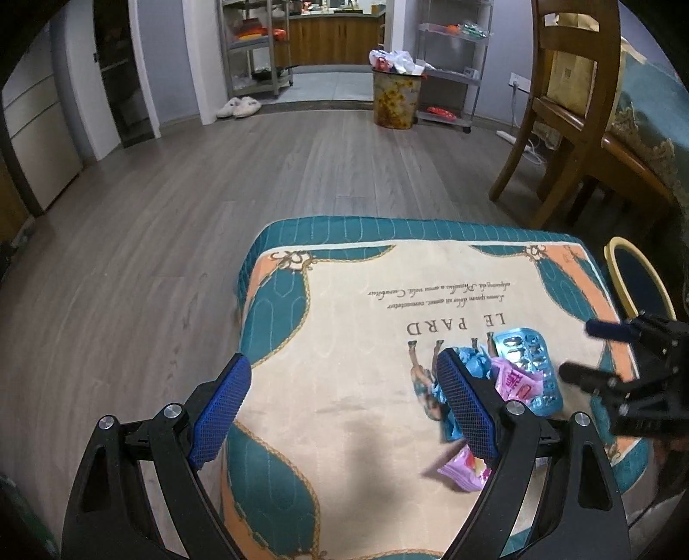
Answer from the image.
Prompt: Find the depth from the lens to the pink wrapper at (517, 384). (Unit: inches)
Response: 7.1in

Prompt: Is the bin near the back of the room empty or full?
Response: The bin is full, with its white liner bulging above the rim.

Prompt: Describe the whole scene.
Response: A gripper's two jaws reach over a surface covered with a cream, teal and orange printed cloth, where some blue and pink items lie on the right. Behind it is a room with a grey wood floor, a wooden chair, metal shelves and a bin. A doorway at the back leads to a tiled area with wooden cabinets.

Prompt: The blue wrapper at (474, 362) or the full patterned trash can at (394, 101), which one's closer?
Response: the blue wrapper

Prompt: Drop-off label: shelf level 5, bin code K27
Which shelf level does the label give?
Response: The label gives shelf level 5.

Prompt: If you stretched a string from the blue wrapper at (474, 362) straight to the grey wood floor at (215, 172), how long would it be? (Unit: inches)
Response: 39.8in

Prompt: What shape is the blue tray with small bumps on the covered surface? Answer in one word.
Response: Rectangular

